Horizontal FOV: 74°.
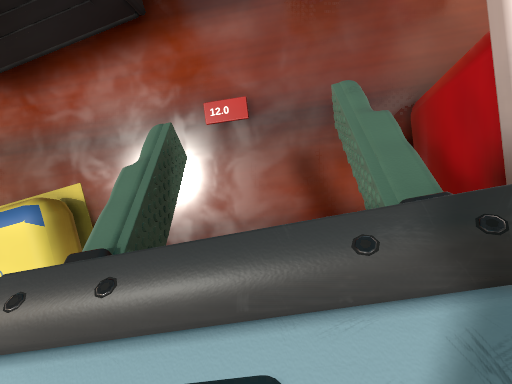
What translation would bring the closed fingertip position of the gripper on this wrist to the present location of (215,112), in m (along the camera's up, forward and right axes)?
(0.034, 0.126, -0.032)

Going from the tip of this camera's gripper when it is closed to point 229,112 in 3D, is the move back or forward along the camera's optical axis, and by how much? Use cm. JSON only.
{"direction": "forward", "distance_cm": 12.4}

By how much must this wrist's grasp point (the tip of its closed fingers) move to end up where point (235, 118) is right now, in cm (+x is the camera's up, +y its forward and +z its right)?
(2.9, 12.4, -1.6)

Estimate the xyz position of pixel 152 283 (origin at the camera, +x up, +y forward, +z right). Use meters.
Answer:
(-0.018, 0.065, -0.020)

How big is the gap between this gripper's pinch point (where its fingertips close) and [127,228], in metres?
0.074

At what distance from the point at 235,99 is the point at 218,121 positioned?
0.88 inches

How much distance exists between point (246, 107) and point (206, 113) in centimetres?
3.3

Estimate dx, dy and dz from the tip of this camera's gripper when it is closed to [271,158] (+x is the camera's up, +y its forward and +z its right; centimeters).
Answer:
(-0.3, 12.5, 1.3)

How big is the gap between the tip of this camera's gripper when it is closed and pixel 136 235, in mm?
74

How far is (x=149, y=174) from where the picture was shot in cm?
12.0

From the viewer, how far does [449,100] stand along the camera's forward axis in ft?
0.585

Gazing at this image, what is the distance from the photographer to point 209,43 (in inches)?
10.97

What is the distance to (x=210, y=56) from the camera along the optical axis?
0.279 m

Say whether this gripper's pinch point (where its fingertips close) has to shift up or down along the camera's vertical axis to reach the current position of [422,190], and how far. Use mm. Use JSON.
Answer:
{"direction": "down", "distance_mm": 30}

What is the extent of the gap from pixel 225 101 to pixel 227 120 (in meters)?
0.015

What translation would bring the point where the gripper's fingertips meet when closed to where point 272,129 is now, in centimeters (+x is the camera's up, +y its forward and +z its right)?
(2.0, 12.4, 1.4)

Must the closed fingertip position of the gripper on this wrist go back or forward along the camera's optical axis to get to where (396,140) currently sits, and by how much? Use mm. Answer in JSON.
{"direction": "back", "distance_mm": 50}

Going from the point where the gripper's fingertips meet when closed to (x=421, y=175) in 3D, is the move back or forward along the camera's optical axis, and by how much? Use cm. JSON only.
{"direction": "back", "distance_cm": 6.3}

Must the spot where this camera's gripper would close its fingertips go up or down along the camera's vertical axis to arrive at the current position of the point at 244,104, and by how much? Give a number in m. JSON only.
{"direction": "up", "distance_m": 0.040}

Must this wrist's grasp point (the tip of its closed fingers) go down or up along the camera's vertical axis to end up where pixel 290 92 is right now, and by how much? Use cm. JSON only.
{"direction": "up", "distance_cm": 4.9}
